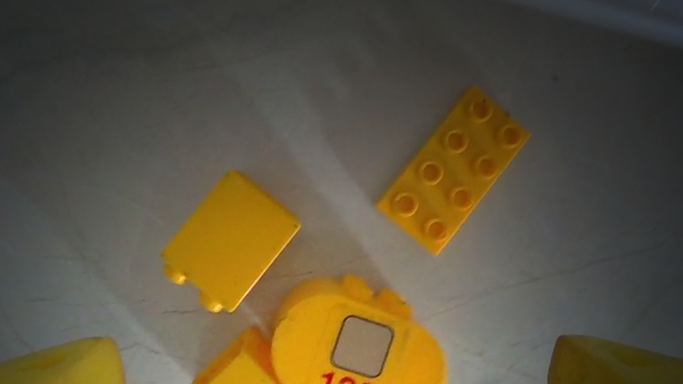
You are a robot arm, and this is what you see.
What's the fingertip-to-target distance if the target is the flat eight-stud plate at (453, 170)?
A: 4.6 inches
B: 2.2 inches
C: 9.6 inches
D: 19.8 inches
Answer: A
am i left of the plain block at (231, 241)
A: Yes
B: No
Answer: B
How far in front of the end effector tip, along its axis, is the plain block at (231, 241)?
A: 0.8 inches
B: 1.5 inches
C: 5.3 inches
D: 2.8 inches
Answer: D
